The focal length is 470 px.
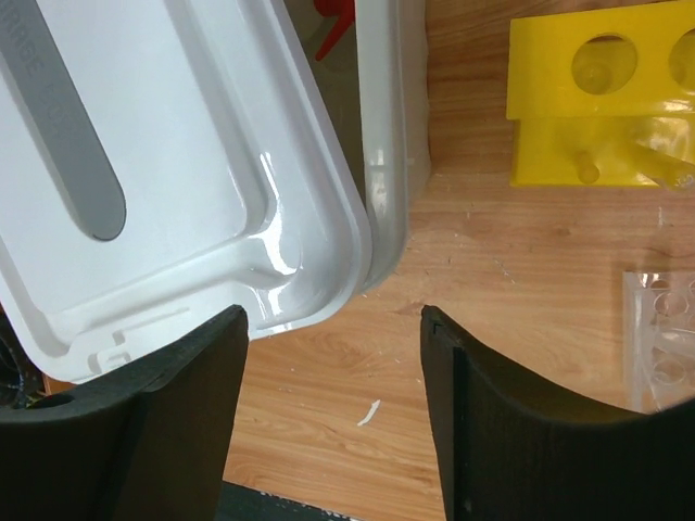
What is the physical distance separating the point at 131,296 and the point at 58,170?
66 millimetres

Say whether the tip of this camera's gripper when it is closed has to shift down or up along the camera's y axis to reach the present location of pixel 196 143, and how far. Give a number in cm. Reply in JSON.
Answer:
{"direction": "up", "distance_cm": 6.3}

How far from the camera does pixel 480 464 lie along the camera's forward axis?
0.079 m

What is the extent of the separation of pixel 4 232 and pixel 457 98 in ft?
0.858

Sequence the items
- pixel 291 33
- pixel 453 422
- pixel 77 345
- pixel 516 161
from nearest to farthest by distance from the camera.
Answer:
pixel 453 422 < pixel 291 33 < pixel 77 345 < pixel 516 161

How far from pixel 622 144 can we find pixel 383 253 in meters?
0.160

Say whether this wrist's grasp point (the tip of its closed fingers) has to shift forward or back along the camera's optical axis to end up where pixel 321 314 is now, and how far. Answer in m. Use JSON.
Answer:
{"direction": "forward", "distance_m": 0.027}

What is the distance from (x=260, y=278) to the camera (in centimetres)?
17.9

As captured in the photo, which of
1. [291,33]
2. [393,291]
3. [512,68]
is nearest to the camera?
[291,33]

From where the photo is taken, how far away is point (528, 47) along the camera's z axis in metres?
0.182

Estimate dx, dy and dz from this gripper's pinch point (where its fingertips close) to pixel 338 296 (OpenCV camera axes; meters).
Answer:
(0.001, -0.005, 0.023)

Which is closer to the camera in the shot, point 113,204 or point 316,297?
point 316,297

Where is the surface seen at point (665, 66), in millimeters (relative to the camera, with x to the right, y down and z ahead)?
(115, -70, 166)

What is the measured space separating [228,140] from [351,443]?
0.297 metres

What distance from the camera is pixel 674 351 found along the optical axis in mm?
268

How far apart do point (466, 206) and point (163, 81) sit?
193 mm

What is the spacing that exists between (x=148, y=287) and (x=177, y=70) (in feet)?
0.301

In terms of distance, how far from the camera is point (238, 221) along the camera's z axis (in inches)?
6.95

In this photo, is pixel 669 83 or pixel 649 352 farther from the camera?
pixel 649 352

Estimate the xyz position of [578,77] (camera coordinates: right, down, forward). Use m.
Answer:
(0.091, -0.072, 0.181)

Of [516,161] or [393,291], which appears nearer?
[516,161]

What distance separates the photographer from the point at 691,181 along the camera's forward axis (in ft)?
0.569

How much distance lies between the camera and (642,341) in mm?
274

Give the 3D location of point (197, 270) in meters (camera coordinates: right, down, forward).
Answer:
(-0.061, 0.004, 0.191)

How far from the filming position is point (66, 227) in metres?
0.218

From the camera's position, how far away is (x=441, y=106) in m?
0.288

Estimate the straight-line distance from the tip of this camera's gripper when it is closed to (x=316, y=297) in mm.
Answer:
24
